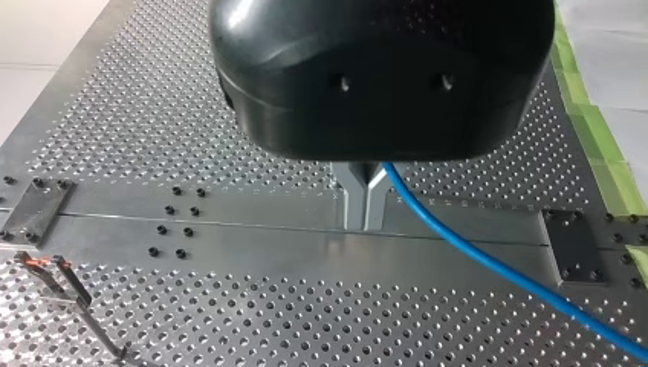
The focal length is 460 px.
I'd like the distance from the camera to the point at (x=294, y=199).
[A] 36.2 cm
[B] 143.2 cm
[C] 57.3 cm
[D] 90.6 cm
[C] 57.3 cm
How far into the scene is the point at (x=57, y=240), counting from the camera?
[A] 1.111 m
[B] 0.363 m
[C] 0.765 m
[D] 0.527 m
[D] 0.527 m
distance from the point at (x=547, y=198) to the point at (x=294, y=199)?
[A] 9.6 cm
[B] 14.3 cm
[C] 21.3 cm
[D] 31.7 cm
[D] 31.7 cm
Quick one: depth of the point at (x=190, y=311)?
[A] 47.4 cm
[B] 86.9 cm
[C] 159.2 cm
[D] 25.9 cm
[A] 47.4 cm
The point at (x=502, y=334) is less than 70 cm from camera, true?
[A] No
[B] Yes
[B] Yes
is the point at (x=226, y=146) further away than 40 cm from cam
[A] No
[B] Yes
[B] Yes
